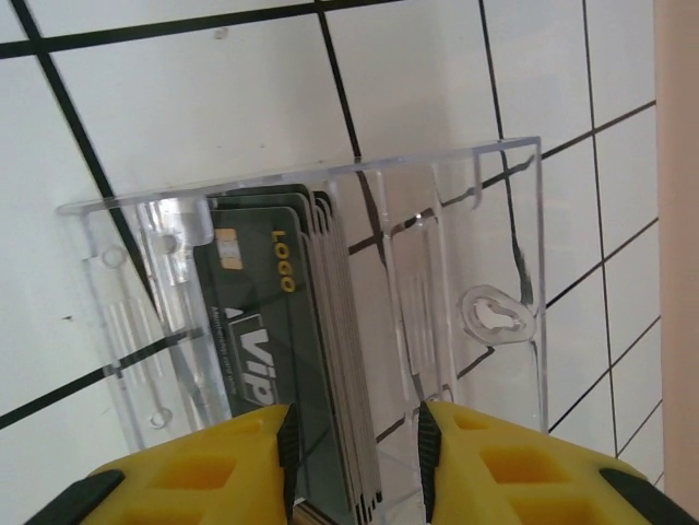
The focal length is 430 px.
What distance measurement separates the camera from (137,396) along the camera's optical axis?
15.2 cm

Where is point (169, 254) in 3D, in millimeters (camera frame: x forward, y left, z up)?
(152, 63, 5)

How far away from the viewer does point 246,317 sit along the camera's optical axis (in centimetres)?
11.6

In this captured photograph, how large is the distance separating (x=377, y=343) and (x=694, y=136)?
337mm

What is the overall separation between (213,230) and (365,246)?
9.8cm

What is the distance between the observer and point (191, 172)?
0.153 m

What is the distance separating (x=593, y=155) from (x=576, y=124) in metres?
0.033

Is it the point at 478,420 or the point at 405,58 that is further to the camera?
the point at 405,58

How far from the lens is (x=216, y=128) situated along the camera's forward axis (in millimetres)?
156

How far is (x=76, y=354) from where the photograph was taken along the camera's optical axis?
140 millimetres

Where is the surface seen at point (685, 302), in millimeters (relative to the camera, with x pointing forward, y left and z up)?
(406, -320, -33)

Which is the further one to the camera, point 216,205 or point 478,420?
point 216,205

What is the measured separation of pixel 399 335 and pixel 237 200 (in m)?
0.136

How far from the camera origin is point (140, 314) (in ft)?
0.488

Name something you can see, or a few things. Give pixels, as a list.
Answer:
- clear box (481, 219)

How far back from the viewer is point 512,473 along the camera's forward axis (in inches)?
2.82

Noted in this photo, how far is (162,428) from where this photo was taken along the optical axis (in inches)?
6.22

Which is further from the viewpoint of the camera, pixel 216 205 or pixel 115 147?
pixel 115 147
